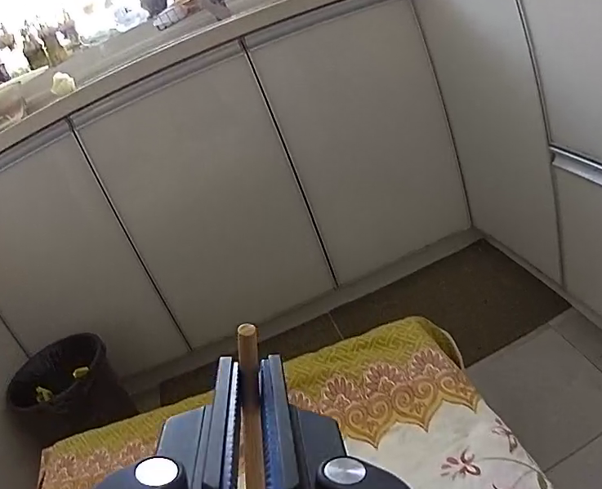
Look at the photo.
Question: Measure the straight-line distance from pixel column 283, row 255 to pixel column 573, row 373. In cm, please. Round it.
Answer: 72

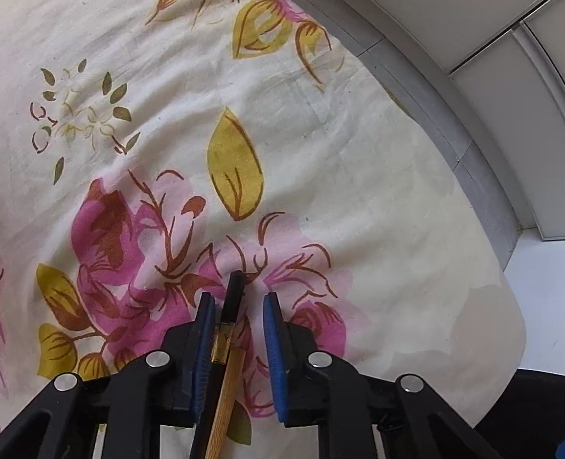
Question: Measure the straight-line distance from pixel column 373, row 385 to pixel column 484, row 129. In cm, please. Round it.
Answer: 63

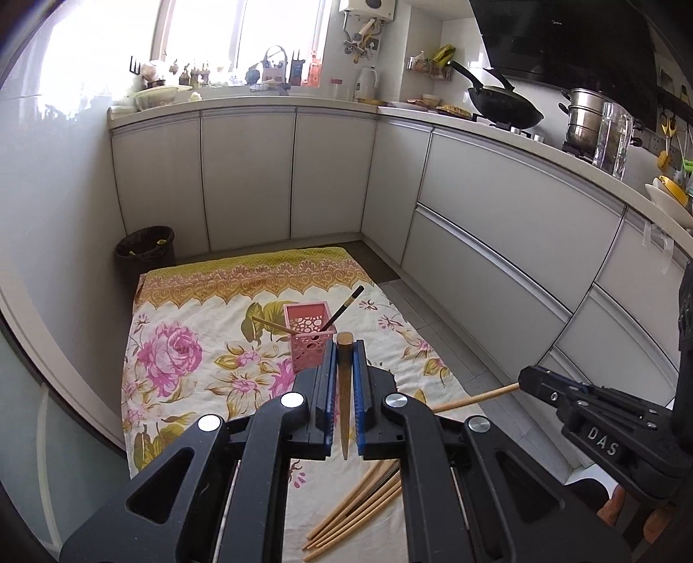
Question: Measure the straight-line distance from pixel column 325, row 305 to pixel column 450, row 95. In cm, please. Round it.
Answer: 157

